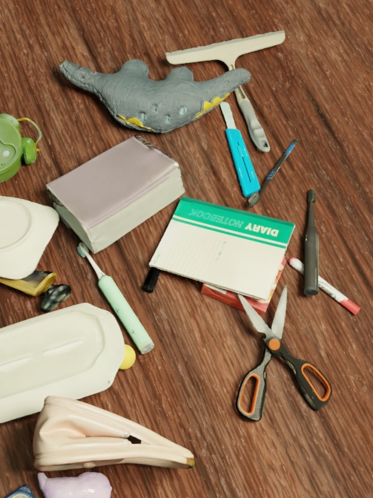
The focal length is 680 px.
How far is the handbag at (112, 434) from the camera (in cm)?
97.9
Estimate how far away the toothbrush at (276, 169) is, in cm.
124.2
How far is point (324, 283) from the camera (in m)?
1.163
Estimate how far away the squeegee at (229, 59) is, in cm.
129.8
